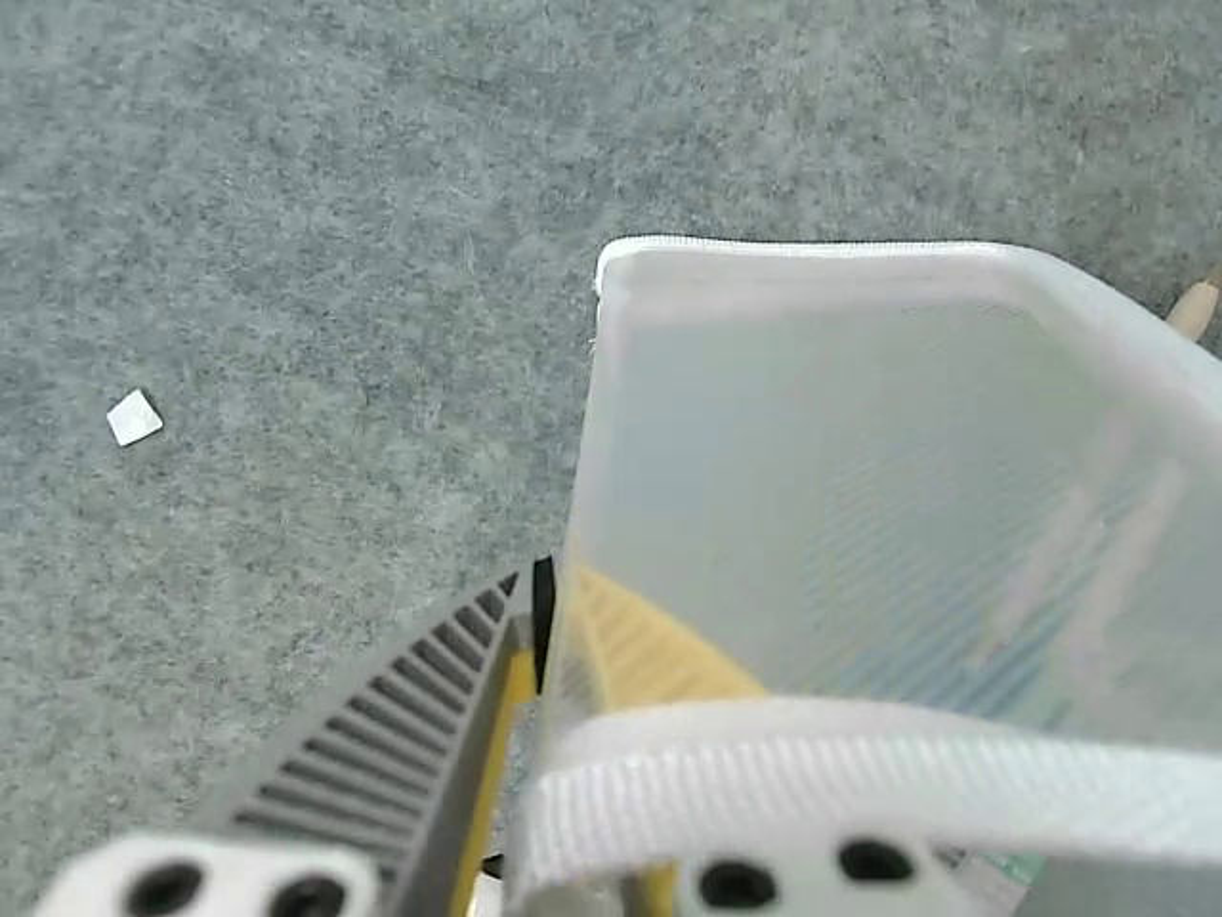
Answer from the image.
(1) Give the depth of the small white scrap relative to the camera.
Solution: 25.5 cm
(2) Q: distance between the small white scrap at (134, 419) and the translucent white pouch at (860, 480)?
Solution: 20.3 cm
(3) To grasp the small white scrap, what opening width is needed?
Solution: 1.4 cm
